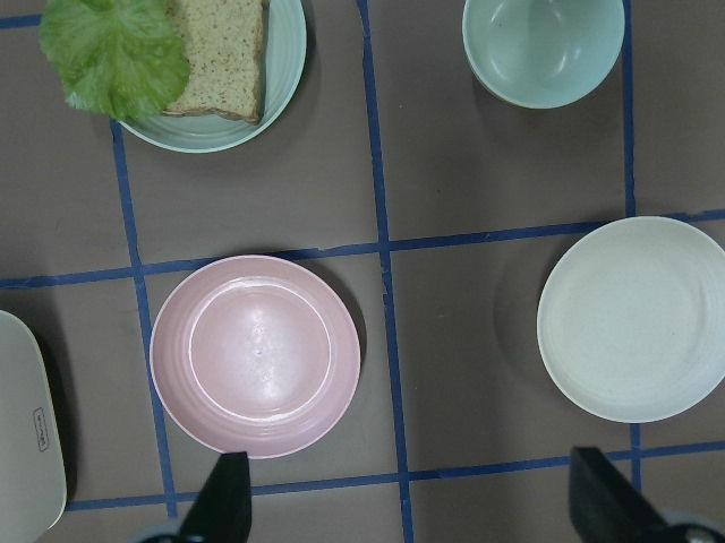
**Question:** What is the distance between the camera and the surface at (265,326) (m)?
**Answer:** 0.520m from the camera.

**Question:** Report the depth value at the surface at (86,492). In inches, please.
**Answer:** 21.4in from the camera.

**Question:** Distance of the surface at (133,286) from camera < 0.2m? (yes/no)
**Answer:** no

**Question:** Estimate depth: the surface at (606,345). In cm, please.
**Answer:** Looks like 52.1cm.

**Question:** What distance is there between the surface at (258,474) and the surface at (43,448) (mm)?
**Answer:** ~206mm

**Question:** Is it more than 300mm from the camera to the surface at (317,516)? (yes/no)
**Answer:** yes

